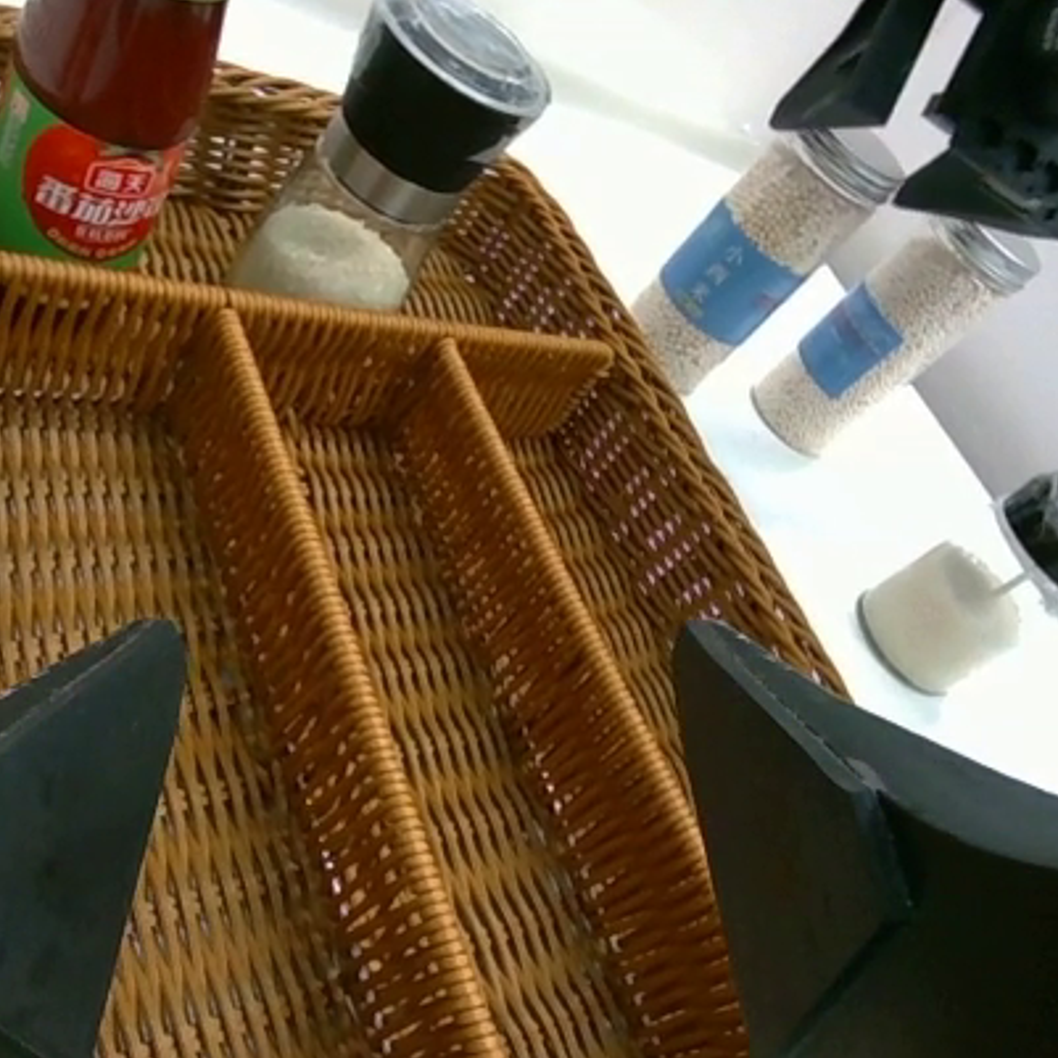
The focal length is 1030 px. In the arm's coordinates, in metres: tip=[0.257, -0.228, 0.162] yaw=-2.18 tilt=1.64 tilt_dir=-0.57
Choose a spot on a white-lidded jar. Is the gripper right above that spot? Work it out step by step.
White-lidded jar: at (811, 191)
Going straight down, the gripper lands at: (124, 964)
Error right in the picture ≈ 0.198 m
Error up in the picture ≈ 0.342 m
Picture right, in the arm's axes = (cos(yaw), sin(yaw)) = (cos(-2.18), sin(-2.18)) = (-0.572, -0.820)
Picture up, in the arm's axes = (-sin(yaw), cos(yaw)) = (0.820, -0.572)
Move = error right × picture right + error up × picture up = 0.198 × (-0.572, -0.820) + 0.342 × (0.820, -0.572) = (0.167, -0.358) m
Goal = tip + move = (0.257, -0.228) + (0.167, -0.358) = (0.424, -0.586) m
Distance to move = √(0.167² + (-0.358)²) = 0.395 m
Lined up (within 0.02 m)? 0.395 ≥ 0.02, so no
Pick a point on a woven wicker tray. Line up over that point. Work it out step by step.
Woven wicker tray: at (431, 534)
Going straight down, the gripper lands at: (124, 964)
Error right in the picture ≈ 0.072 m
Error up in the picture ≈ 0.164 m
Picture right, in the arm's axes = (cos(yaw), sin(yaw)) = (cos(-2.18), sin(-2.18)) = (-0.572, -0.820)
Picture up, in the arm's axes = (-sin(yaw), cos(yaw)) = (0.820, -0.572)
Move = error right × picture right + error up × picture up = 0.072 × (-0.572, -0.820) + 0.164 × (0.820, -0.572) = (0.093, -0.153) m
Goal = tip + move = (0.257, -0.228) + (0.093, -0.153) = (0.350, -0.381) m
Distance to move = √(0.093² + (-0.153)²) = 0.179 m
Already lined up (within 0.02 m)? 0.179 ≥ 0.02, so no
